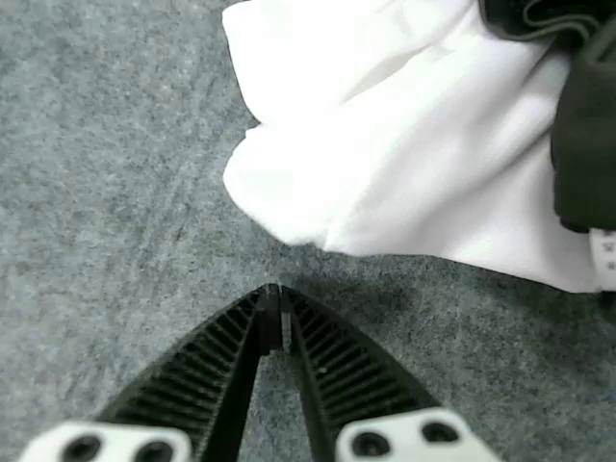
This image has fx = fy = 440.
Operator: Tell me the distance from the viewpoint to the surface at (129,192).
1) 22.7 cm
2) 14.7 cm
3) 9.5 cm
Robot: 2
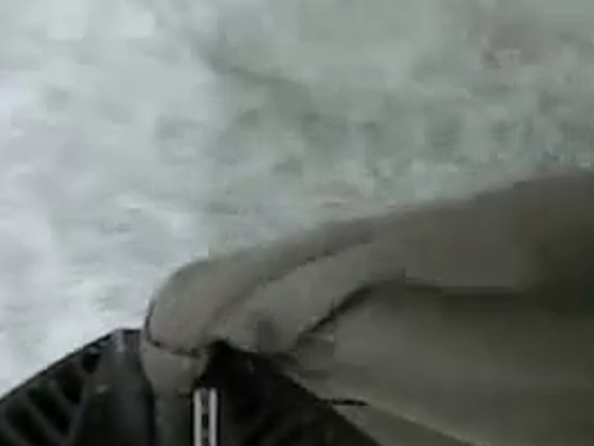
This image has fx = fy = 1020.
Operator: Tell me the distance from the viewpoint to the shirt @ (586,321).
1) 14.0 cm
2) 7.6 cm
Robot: 1
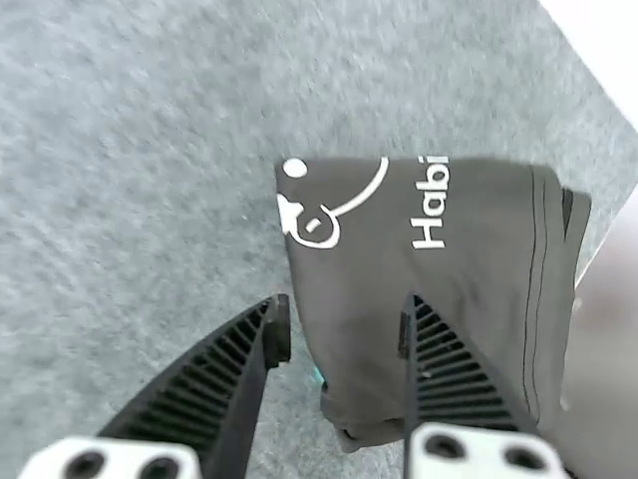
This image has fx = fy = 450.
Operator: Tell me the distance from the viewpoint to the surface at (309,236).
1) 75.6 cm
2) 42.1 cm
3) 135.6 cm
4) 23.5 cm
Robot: 4
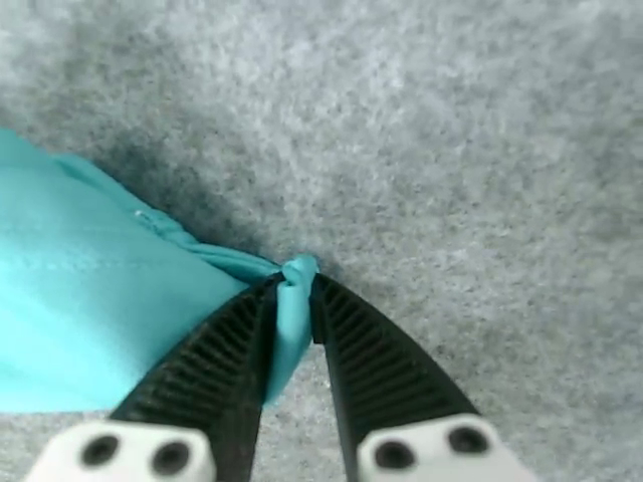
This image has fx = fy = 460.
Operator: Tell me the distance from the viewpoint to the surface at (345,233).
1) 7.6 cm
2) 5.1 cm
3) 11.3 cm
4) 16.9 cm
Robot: 3
